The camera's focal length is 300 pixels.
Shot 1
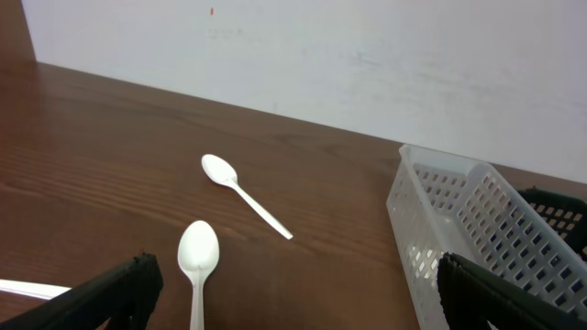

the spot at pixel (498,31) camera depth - 503mm
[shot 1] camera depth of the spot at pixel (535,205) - 362mm
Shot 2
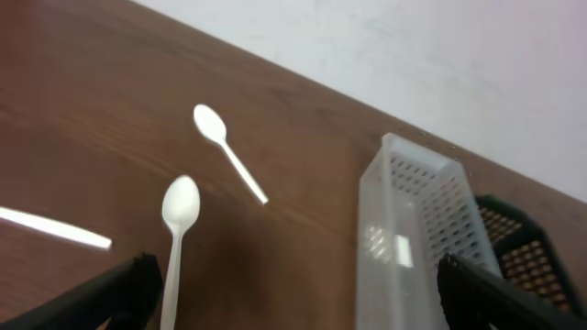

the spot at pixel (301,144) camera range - 468mm
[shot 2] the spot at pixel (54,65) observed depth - 391mm
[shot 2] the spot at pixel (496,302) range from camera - 69mm
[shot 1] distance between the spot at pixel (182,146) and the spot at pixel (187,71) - 216mm
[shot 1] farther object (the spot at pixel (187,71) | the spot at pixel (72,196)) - the spot at pixel (187,71)
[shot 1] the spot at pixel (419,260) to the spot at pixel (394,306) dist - 50mm
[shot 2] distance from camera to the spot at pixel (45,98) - 352mm
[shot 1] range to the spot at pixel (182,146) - 448mm
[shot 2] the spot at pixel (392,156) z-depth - 424mm
